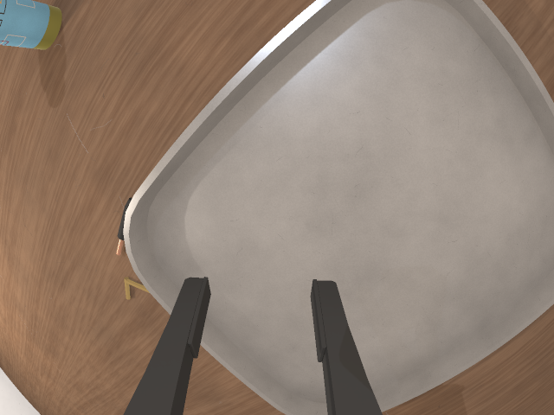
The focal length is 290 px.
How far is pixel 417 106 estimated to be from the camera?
0.13 meters

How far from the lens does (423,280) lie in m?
0.16

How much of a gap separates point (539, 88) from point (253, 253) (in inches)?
7.66

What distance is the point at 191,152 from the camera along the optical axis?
6.63 inches

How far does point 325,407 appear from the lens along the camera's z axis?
0.645 ft

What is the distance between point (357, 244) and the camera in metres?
0.16

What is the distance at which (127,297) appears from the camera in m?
0.21

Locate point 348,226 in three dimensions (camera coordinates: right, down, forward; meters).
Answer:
(0.040, 0.011, 0.160)

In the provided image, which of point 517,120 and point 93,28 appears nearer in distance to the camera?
point 517,120

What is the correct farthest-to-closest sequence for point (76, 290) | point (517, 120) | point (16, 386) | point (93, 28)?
point (16, 386), point (76, 290), point (93, 28), point (517, 120)

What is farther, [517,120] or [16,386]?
[16,386]

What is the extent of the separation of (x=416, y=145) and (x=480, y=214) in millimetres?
58

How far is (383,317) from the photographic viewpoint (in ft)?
0.56

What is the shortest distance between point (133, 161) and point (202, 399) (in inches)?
9.26

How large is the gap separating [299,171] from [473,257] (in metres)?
0.12

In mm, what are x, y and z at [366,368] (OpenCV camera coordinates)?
(66, 119, 183)

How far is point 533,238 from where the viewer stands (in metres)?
0.13
